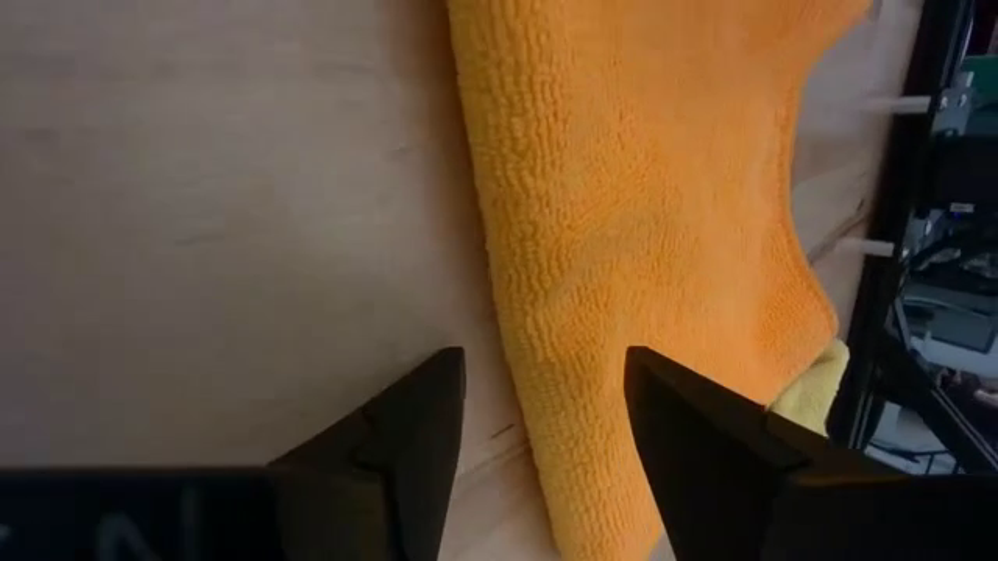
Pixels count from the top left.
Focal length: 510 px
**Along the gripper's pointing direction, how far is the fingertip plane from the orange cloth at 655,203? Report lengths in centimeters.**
4.6cm

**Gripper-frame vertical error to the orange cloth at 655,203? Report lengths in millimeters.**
up: 28mm

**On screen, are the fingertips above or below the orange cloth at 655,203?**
below

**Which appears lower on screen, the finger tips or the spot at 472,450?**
the spot at 472,450

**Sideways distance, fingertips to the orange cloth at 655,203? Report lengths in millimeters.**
right: 33mm

